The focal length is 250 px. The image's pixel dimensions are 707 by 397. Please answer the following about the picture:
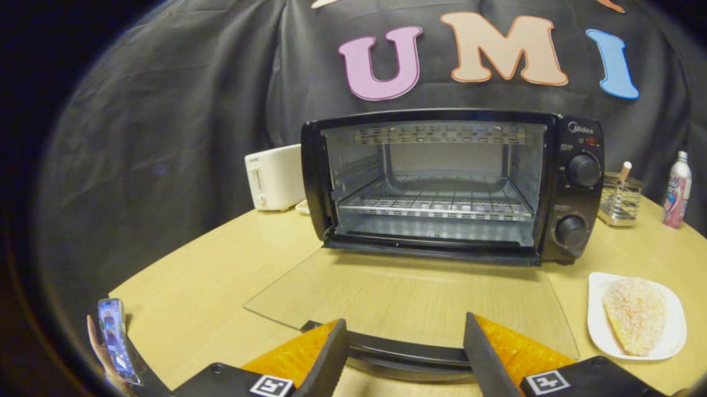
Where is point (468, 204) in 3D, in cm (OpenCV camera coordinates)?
(16.5, 0.8, 33.3)

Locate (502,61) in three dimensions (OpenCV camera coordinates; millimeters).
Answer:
(392, -486, 526)

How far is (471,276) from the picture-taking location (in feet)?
0.794

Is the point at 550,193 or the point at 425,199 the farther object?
the point at 425,199

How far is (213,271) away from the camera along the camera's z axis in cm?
34.1

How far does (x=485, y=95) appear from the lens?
1.949ft

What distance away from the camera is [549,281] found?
0.198m

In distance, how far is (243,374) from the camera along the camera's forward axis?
0.215ft

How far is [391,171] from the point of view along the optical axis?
0.490 metres

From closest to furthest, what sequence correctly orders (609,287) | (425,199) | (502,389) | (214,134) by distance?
(502,389), (609,287), (425,199), (214,134)

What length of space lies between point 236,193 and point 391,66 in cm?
72.7

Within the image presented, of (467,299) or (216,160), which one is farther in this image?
(216,160)

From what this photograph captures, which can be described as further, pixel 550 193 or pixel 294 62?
pixel 294 62

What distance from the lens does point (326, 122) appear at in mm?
281

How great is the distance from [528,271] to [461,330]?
0.130 metres

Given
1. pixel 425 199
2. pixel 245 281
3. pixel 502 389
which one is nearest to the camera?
pixel 502 389

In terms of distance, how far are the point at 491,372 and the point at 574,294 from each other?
0.200 meters

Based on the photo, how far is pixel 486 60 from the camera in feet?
1.803

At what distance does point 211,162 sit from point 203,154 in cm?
5.0

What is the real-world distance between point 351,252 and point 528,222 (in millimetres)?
235

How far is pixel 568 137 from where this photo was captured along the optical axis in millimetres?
167

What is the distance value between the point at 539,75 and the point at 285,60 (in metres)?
0.919

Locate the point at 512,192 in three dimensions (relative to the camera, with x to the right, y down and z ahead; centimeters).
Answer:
(25.6, -1.9, 34.8)
